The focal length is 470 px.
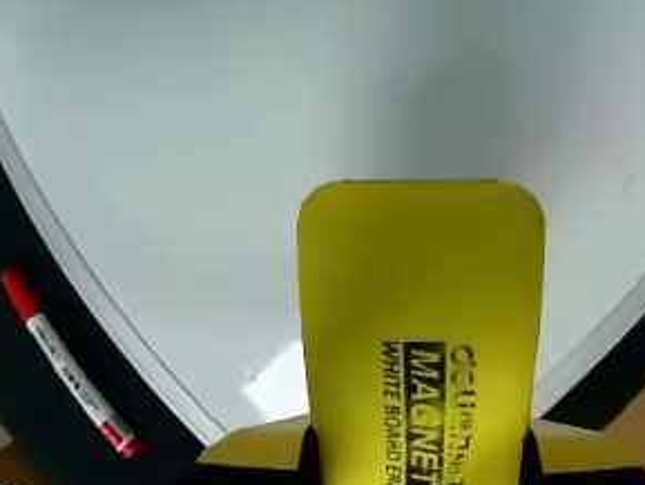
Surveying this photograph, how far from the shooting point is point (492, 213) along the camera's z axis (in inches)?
3.28

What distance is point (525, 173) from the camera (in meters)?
0.225

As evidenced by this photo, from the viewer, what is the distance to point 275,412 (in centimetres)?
24.9

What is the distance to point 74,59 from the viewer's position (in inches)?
10.04

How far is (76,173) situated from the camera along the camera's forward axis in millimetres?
257

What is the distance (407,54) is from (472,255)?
0.177 metres

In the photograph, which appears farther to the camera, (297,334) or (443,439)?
(297,334)

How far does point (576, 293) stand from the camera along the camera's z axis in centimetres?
22.5

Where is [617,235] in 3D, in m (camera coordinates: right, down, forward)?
(0.159, -0.002, 0.220)

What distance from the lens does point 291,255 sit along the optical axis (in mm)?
243

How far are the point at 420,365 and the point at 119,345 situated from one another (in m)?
0.226

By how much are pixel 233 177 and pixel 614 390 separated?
0.250 meters

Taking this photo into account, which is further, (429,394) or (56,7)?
(56,7)

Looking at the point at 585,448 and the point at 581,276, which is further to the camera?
the point at 581,276

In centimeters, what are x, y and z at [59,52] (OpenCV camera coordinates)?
(-18.0, -11.8, 25.7)

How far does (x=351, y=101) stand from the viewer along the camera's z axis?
23.4 cm

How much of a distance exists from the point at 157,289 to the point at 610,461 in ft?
0.769
